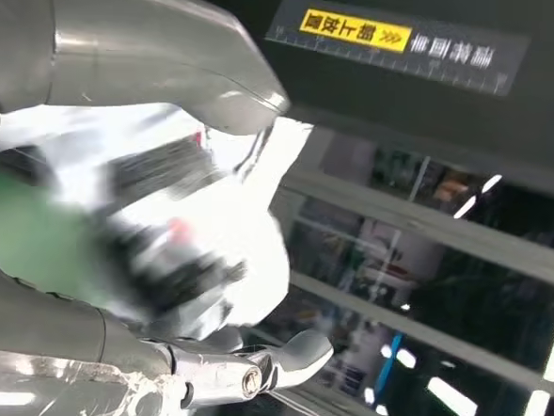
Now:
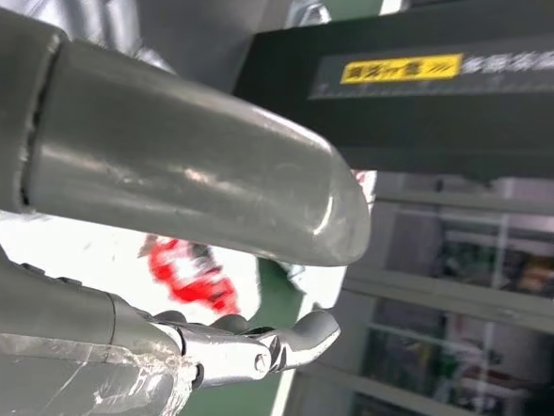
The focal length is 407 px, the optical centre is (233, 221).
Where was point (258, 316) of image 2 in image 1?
hidden
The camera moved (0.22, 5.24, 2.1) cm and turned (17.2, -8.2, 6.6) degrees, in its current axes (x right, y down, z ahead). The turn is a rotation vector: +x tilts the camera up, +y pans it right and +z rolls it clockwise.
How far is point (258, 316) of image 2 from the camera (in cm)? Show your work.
Same point in image 1: hidden, so can't triangulate
Depth by eye ≈ 53.0 cm
